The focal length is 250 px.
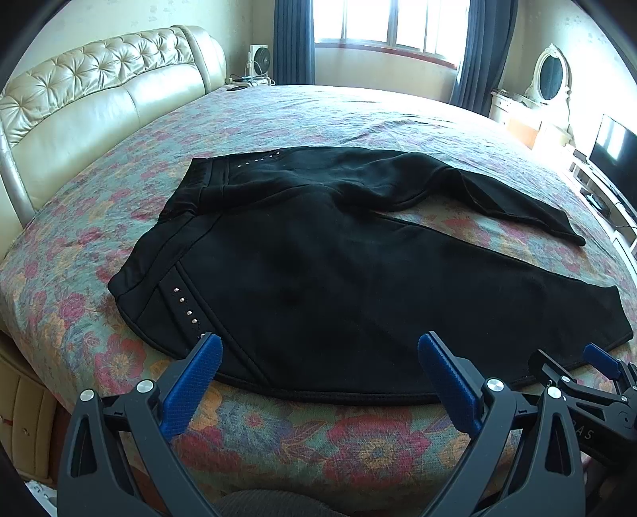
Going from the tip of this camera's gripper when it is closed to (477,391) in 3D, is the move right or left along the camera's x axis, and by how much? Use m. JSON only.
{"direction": "right", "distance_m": 0.053}

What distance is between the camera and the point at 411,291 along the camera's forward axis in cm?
22.6

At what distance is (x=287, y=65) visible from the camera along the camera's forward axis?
2152mm

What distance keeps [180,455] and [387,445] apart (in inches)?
6.37

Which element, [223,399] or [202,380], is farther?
[223,399]

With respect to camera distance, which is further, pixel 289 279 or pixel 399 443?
pixel 289 279

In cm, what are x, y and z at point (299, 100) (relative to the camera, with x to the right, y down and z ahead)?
(-8.6, -69.9, 84.9)

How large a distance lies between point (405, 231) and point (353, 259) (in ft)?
0.301

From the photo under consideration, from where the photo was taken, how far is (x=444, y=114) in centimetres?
90.1

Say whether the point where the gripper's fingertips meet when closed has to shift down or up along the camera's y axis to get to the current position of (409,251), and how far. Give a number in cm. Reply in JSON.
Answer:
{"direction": "up", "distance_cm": 5.2}

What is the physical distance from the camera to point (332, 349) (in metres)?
0.186

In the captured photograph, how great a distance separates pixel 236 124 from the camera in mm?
625

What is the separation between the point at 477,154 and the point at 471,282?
1.859 feet

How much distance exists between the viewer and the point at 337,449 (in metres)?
0.141

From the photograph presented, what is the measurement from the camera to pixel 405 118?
0.722m

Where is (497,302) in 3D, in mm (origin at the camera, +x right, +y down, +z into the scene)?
(199, 40, 219)

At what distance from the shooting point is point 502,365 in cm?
17.2

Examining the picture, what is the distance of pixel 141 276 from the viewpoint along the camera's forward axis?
225 mm

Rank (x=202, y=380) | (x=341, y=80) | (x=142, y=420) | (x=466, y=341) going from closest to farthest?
(x=142, y=420) → (x=202, y=380) → (x=466, y=341) → (x=341, y=80)

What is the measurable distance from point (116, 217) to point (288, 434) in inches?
17.86

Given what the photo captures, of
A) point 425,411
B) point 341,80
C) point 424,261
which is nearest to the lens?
point 425,411

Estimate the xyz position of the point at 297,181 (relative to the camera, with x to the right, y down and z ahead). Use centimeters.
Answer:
(-2.9, -11.2, 30.2)

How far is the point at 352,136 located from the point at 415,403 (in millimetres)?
572

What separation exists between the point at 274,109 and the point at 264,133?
0.926 feet

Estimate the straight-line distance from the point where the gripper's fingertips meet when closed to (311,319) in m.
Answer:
0.069

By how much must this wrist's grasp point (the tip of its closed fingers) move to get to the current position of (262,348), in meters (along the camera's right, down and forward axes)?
(-0.045, 0.030, 0.052)
